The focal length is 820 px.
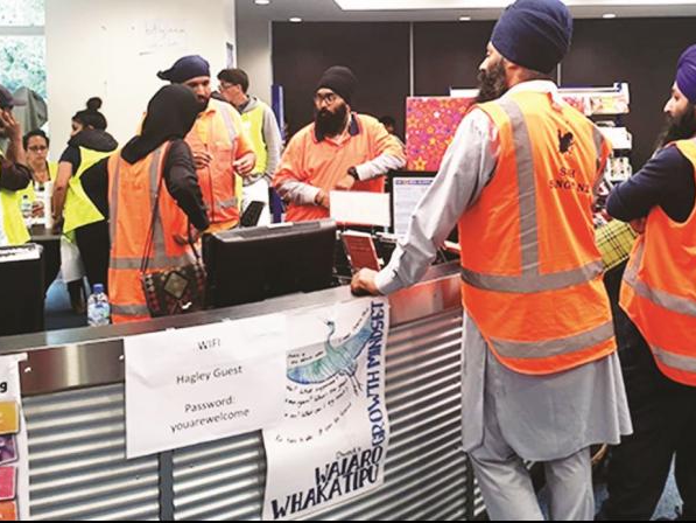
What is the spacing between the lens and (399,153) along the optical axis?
3.66 metres

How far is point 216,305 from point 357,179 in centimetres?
157

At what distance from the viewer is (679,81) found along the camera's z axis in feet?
7.44

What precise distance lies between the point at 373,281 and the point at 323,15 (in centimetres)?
865

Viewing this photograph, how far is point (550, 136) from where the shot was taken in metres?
1.76

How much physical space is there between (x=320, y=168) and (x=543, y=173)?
2.02 m

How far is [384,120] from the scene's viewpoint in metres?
9.64

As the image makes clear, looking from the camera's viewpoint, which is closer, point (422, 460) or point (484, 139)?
point (484, 139)

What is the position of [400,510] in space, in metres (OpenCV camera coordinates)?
(0.14, 0.64, 2.11)

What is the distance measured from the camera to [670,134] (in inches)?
93.2

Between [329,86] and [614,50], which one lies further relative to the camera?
[614,50]

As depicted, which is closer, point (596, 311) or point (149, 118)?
point (596, 311)

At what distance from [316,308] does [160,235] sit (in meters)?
1.25

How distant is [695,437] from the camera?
2319 mm

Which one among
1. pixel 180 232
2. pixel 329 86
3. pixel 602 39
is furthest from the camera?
pixel 602 39

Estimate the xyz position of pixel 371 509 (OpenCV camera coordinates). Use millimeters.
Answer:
(58, 612, 2027)

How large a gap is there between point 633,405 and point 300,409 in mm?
1014

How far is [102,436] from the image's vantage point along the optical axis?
1.62 meters

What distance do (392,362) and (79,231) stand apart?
372 cm

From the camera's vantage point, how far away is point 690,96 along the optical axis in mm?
2239

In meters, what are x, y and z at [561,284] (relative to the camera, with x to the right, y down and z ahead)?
(0.46, 0.05, 1.77)

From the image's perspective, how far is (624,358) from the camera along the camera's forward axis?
234 cm

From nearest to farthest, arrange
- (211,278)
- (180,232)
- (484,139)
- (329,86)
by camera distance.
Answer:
(484,139) < (211,278) < (180,232) < (329,86)
